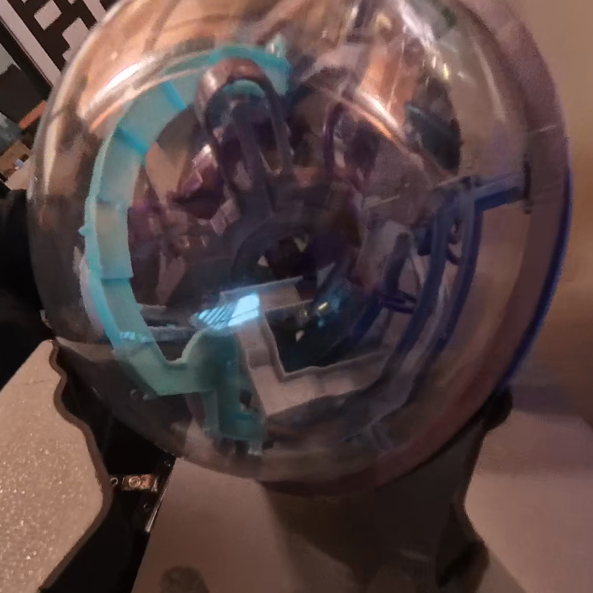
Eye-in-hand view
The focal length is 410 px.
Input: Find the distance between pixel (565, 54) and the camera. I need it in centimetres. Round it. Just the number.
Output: 29
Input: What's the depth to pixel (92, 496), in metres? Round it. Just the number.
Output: 0.07
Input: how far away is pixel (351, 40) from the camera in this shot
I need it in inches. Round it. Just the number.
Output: 4
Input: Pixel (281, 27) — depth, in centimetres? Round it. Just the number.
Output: 9
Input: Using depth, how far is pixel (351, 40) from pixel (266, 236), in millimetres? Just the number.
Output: 43
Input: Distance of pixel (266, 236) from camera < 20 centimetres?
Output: Yes.
